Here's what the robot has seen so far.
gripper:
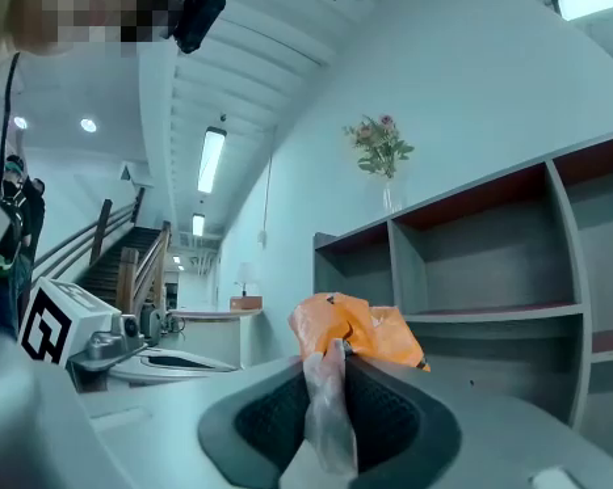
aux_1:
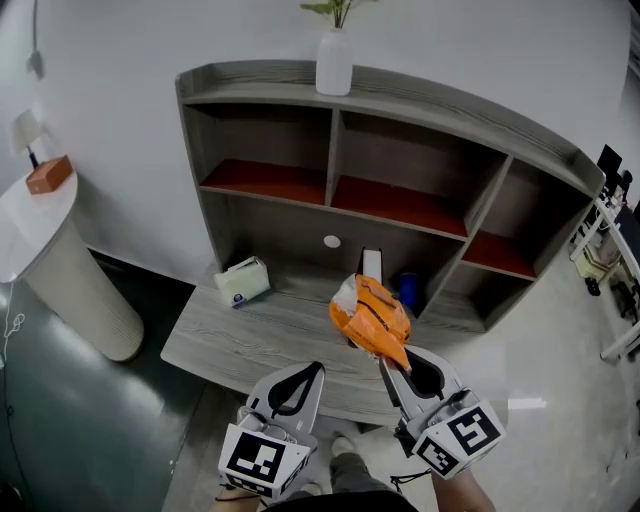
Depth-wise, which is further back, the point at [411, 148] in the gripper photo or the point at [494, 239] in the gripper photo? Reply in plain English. Between the point at [411, 148] in the gripper photo and the point at [494, 239] in the gripper photo, the object deeper in the scene is the point at [411, 148] in the gripper photo.
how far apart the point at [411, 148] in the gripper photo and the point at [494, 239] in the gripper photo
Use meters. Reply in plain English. A string stretched from the point at [411, 148] in the gripper photo to the point at [494, 239] in the gripper photo would measure 0.322 m.
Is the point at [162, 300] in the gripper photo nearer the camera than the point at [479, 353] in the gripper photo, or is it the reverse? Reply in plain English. Of the point at [479, 353] in the gripper photo and the point at [162, 300] in the gripper photo, the one nearer the lens is the point at [479, 353] in the gripper photo.
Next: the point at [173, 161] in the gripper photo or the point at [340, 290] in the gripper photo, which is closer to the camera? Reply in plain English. In the depth comparison of the point at [173, 161] in the gripper photo and the point at [340, 290] in the gripper photo, the closer one is the point at [340, 290] in the gripper photo.
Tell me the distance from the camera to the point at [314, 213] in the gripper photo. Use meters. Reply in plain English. The depth of the point at [314, 213] in the gripper photo is 0.994 m.
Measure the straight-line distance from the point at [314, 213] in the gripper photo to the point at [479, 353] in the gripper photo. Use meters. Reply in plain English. Taking depth into account, the point at [314, 213] in the gripper photo and the point at [479, 353] in the gripper photo are 0.869 m apart.
